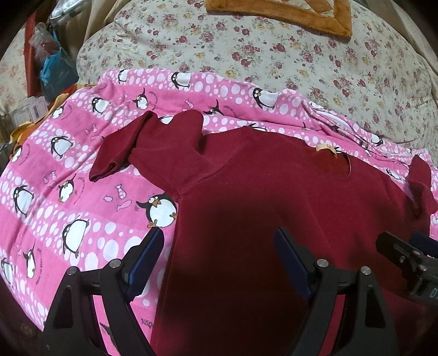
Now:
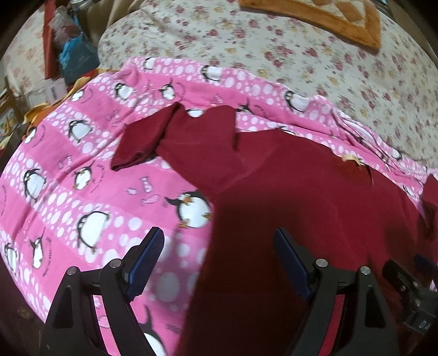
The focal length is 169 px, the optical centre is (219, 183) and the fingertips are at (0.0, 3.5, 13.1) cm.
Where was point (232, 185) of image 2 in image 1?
[196, 185]
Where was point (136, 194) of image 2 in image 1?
[112, 201]
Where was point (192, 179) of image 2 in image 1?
[159, 182]
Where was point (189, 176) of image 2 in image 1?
[157, 180]
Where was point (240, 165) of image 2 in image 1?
[206, 165]
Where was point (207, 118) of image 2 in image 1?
[176, 123]
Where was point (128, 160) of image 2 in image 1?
[104, 170]
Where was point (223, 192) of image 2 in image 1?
[187, 191]
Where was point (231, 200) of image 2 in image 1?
[196, 199]
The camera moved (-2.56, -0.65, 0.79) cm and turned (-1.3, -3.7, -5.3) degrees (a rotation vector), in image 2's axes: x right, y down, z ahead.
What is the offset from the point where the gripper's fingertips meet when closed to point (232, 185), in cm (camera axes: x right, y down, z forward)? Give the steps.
Same point in image 1: (196, 185)
Lens distortion: small
With the camera's turn undone = (196, 185) rotated by (1.3, 3.7, 5.3) degrees = (207, 180)
Parallax in x = 207 - 232 = -25 px
Pixels from centre = 207 - 219 = -12 px
Depth = (focal length * move right - pixels from centre * move ahead) / parallax = (169 * (-2.56) - (-12) * 0.79) / (-25) = (-432.64 - (-9.48)) / (-25) = -423.16 / (-25) = 16.9 cm
Right of the camera = (x - centre x) * depth / focal length = (232 - 219) * 16.9 / 169 = 1.3 cm
Down from the camera = (y - centre y) * depth / focal length = (185 - 183) * 16.9 / 169 = 0.2 cm
From the fingertips = (right, down, depth) - fingertips = (1.3, 0.2, 16.9) - (0.0, 3.5, 13.1) = (1.3, -3.3, 3.8) cm
Between the fingers? no
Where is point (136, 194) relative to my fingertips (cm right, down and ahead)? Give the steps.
Same point in image 1: (112, 201)
Lens distortion: too large to triangulate
Depth ~ 17.4 cm
Right of the camera ~ -9.3 cm
Down from the camera ~ 1.2 cm
From the fingertips = (right, down, depth) - fingertips = (-9.3, 1.2, 17.4) - (0.0, 3.5, 13.1) = (-9.3, -2.3, 4.3) cm
Between the fingers? no
